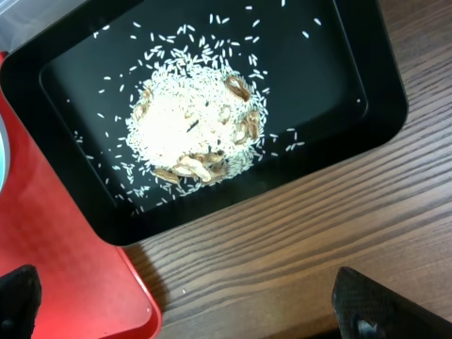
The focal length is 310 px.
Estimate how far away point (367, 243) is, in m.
0.296
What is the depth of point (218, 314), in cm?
35.0
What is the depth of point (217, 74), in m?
0.253
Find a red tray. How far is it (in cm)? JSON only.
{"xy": [33, 231], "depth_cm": 33.7}
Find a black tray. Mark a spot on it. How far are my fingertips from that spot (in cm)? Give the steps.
Where the fingertips would meet: at (185, 281), depth ≈ 9.5 cm
Black tray: at (336, 98), depth ≈ 25.0 cm
Forward = object depth − fingertip depth = 25.0 − 9.5 = 15.5 cm
Right of the fingertips ≈ 12.4 cm
Down from the fingertips ≈ -9.3 cm
Total distance = √(forward² + right² + down²) = √(15.5² + 12.4² + (-9.3)²) = 21.9 cm
